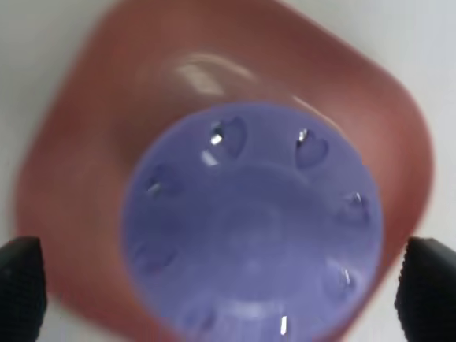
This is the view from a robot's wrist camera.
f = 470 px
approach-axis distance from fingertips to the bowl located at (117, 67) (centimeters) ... 8
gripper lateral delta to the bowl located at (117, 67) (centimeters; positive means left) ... 4
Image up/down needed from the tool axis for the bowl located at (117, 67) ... up
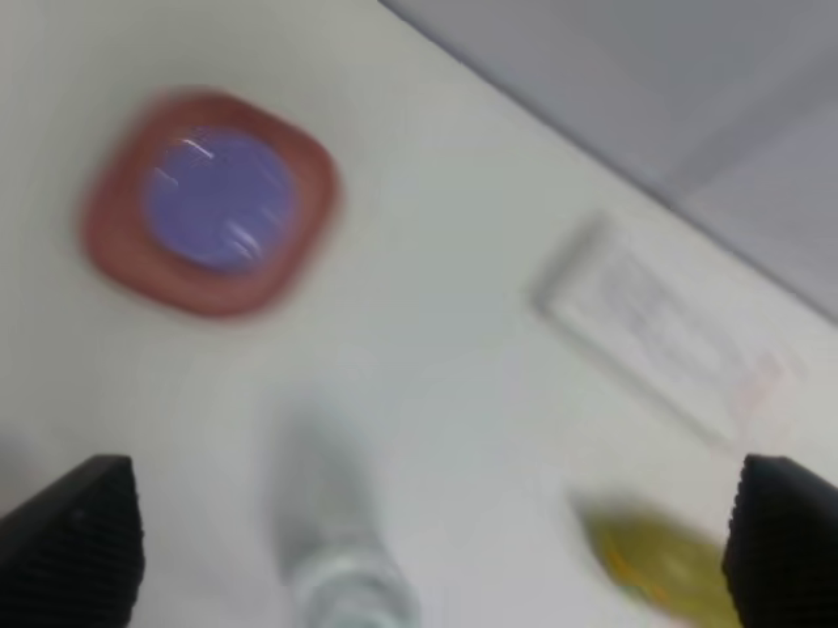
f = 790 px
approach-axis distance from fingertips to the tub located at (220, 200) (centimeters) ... 35
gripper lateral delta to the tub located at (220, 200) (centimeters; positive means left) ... 12
